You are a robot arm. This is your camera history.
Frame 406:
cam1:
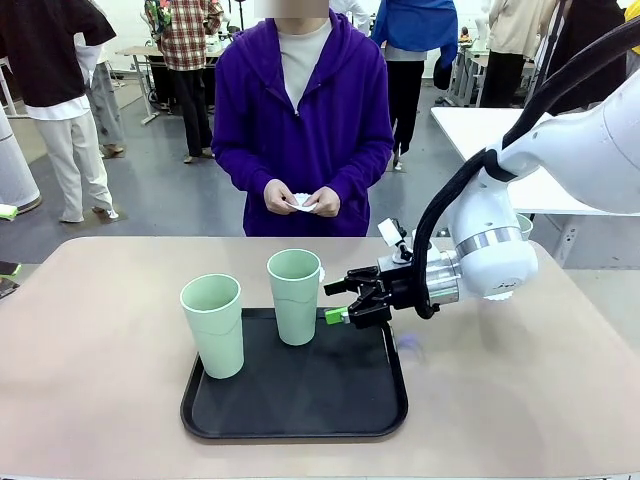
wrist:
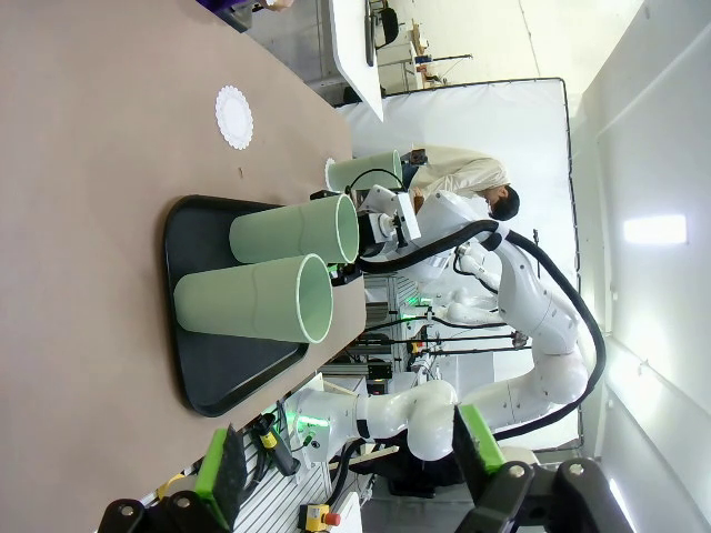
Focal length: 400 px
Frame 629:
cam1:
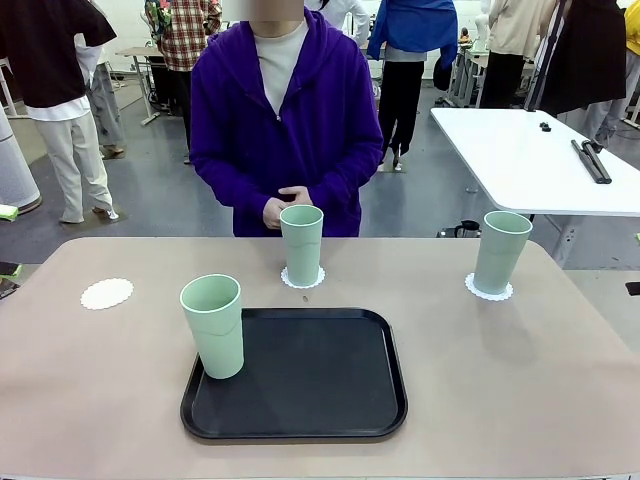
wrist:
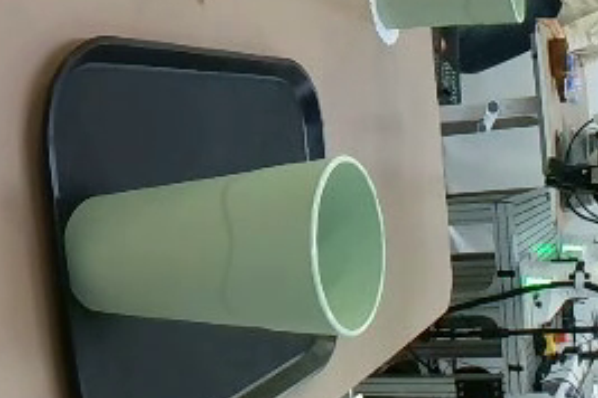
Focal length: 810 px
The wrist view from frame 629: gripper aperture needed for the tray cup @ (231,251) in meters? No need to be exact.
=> 0.07 meters
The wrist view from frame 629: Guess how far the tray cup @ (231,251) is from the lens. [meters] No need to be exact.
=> 0.36 meters
